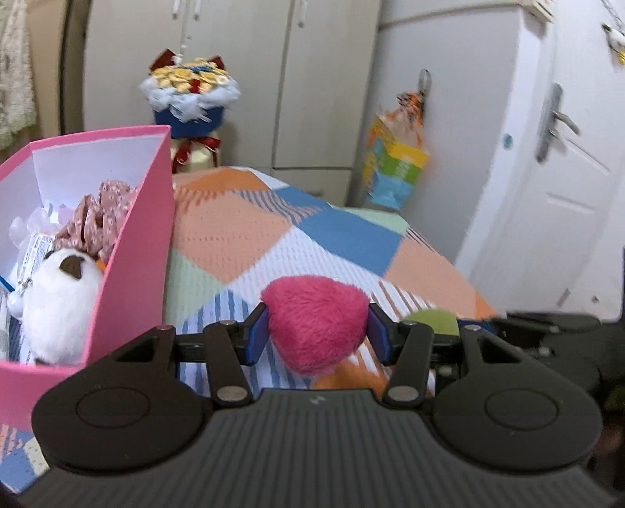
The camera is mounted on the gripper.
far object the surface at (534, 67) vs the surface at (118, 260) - The surface at (534, 67)
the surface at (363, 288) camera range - 11.9 inches
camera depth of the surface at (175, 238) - 12.2 inches
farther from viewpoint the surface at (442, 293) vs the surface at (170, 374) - The surface at (442, 293)
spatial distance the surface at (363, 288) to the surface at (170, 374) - 10.1 inches
